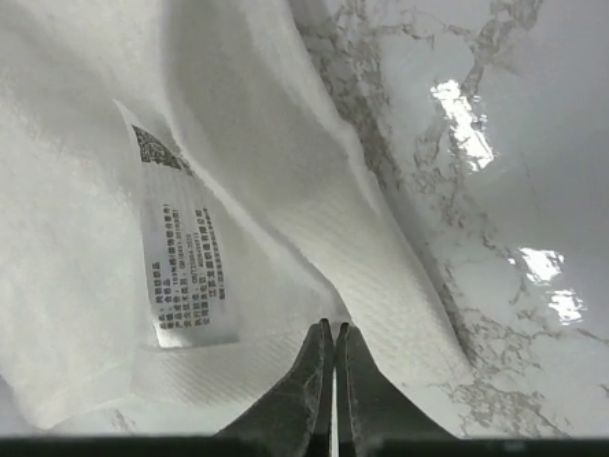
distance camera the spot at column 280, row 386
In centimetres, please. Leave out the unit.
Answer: 9.9
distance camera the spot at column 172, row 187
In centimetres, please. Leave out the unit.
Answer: 19.0
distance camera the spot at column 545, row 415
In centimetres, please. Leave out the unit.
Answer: 17.2
